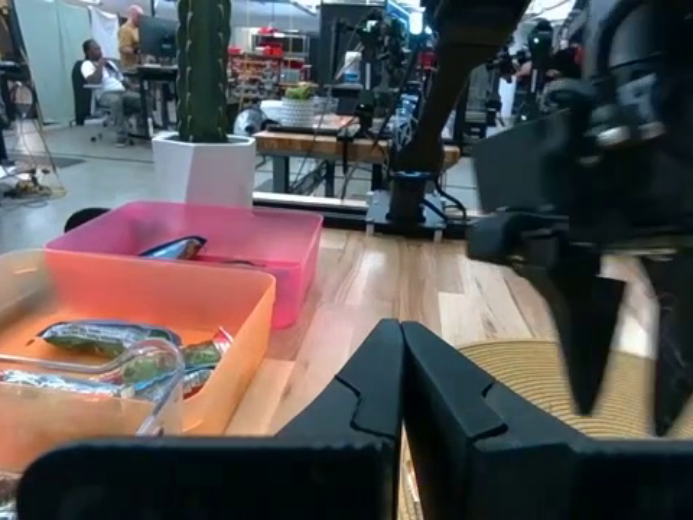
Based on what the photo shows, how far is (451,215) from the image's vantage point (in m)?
0.792

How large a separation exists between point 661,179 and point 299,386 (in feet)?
0.963

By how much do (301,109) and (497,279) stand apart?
5.593 feet

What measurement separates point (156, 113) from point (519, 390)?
16.284 feet

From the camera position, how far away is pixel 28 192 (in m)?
3.664

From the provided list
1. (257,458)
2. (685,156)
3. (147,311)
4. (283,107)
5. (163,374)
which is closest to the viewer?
(257,458)

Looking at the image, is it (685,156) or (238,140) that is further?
(238,140)

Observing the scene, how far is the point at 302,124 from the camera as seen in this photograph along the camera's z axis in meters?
2.132

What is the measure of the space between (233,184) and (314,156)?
51.21 inches

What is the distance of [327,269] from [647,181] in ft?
1.508

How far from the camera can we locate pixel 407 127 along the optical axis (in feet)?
2.181

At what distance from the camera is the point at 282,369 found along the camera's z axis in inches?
15.82

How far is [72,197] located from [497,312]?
362.5cm

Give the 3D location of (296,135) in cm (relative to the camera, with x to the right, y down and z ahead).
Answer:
(-20.4, -51.3, 193.6)

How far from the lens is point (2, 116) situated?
12.934 feet

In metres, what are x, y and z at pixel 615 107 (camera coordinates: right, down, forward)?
(0.103, -0.058, 0.173)

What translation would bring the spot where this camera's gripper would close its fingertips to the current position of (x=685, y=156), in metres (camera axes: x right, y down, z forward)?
(0.115, -0.059, 0.063)

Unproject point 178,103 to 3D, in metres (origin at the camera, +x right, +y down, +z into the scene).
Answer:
(-0.232, -0.216, 0.653)

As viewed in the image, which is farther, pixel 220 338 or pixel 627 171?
pixel 220 338

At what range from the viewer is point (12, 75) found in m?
3.935

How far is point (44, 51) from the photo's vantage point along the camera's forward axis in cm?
423.5

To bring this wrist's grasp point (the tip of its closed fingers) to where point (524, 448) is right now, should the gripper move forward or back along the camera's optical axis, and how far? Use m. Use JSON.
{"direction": "back", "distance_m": 0.063}

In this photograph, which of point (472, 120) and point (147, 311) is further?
point (472, 120)

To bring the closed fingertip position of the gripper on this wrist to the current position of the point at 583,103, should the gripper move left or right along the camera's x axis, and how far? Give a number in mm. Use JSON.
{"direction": "right", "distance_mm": 74}

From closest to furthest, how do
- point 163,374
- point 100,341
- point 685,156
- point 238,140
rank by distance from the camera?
point 685,156 → point 163,374 → point 100,341 → point 238,140

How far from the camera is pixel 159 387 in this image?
0.322 metres

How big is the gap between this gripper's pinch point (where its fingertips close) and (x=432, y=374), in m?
0.033
